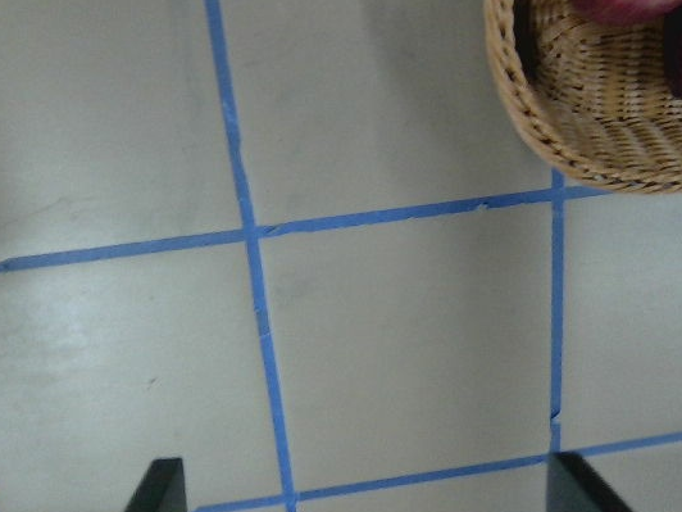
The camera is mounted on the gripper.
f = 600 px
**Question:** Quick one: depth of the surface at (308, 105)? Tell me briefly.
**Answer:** About 419 millimetres from the camera.

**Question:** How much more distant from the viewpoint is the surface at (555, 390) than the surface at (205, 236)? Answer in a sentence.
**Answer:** It's 80 millimetres farther away.

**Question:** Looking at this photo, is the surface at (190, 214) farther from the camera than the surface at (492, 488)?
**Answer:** no

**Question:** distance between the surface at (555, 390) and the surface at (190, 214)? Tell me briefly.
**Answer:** Estimated: 337 millimetres.

